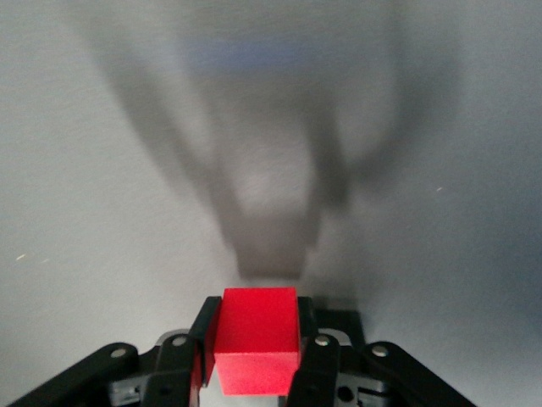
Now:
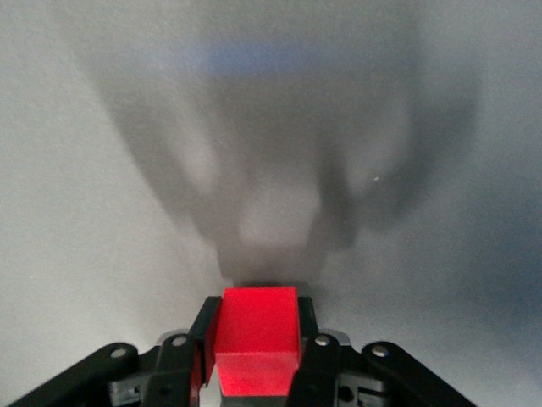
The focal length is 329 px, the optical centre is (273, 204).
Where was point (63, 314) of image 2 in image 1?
[145, 317]
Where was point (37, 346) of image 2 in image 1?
hidden
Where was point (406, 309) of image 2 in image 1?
[458, 302]
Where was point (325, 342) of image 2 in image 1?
on the gripper
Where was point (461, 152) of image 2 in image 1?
[517, 164]
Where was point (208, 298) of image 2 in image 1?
on the gripper
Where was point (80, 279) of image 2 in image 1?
[164, 285]
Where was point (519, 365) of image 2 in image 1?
out of view
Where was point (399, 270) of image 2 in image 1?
[454, 268]
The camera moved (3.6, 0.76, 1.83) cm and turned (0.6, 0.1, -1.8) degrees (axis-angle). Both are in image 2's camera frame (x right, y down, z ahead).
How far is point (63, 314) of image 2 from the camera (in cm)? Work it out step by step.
Same point in image 1: (145, 317)
Lens distortion: small
With the camera's turn undone = (145, 317) rotated by (-0.6, -0.1, 1.8) degrees = (140, 317)
Parallax in x = 140 - 63 = 77 px
Pixels from centre = 140 - 273 = -133 px
Depth = (focal length * move right - pixels from centre * move ahead) / parallax = (329 * 3.6 - (-133) * 1.83) / 77 = (1184.4 - (-243.39)) / 77 = 1427.79 / 77 = 18.5 cm
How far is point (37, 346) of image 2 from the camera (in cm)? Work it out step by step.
Same point in image 1: hidden, so can't triangulate
Depth: about 19.8 cm
